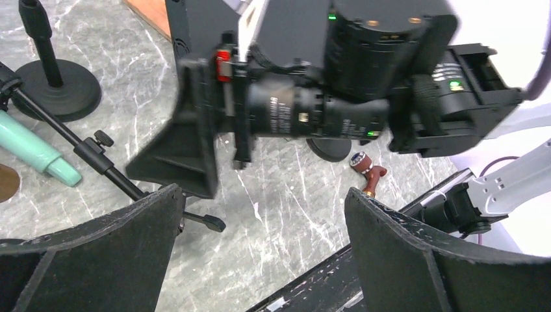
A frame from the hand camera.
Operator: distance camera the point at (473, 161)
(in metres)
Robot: approximately 0.764 meters
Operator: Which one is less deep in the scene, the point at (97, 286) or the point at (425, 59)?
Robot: the point at (97, 286)
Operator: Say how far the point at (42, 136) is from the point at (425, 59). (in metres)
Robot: approximately 0.466 meters
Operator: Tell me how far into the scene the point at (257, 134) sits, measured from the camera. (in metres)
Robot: approximately 0.223 meters
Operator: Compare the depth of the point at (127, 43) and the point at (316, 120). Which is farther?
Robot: the point at (127, 43)
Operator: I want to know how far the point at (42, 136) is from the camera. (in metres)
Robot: approximately 0.383 meters
